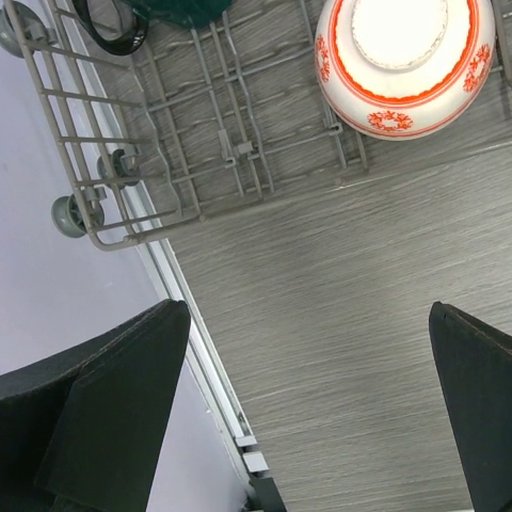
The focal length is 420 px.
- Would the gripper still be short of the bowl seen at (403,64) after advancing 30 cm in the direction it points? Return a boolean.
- false
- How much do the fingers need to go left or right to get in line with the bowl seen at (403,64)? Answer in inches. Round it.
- right by 2 in
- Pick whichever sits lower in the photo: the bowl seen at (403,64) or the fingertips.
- the fingertips
